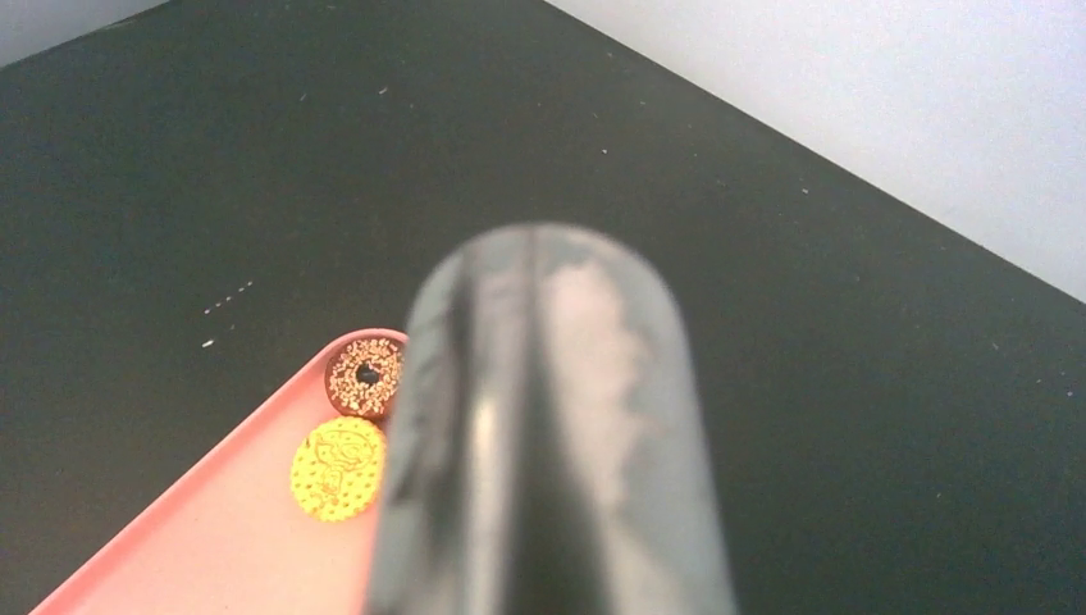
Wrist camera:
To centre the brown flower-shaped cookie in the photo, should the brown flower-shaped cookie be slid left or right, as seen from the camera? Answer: right
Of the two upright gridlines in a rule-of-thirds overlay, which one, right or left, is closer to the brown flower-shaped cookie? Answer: left
